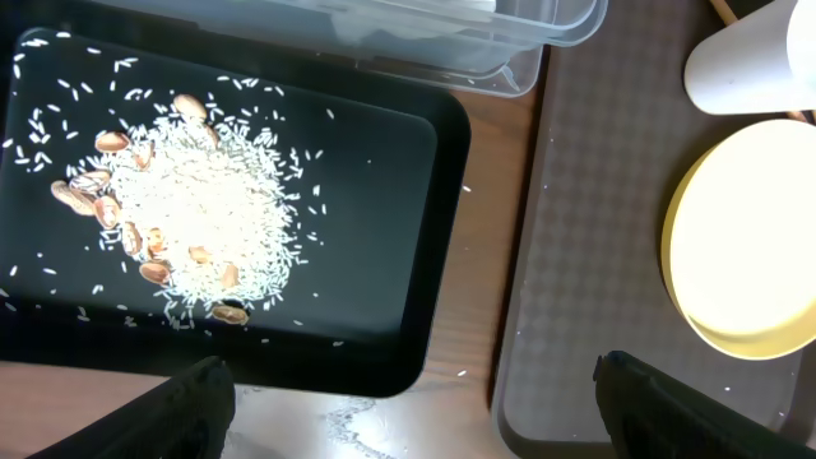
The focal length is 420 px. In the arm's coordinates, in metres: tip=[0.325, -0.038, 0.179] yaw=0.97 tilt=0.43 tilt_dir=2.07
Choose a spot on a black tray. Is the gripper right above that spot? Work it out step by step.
Black tray: pixel (383, 255)
Spot straight below the gripper: (352, 259)
Error right in the picture ≈ 0.021 m
Error up in the picture ≈ 0.002 m
Picture right, in the arm's axes = (cos(yaw), sin(yaw)) = (cos(0.97), sin(0.97)) = (0.565, 0.825)
Picture up, in the arm's axes = (-sin(yaw), cos(yaw)) = (-0.825, 0.565)
Move = error right × picture right + error up × picture up = 0.021 × (0.565, 0.825) + 0.002 × (-0.825, 0.565) = (0.010, 0.018) m
Target = tip + move = (0.325, -0.038) + (0.010, 0.018) = (0.335, -0.020) m
Distance to move = √(0.010² + 0.018²) = 0.021 m
Lined up (within 0.02 m)? 0.021 ≥ 0.02, so no
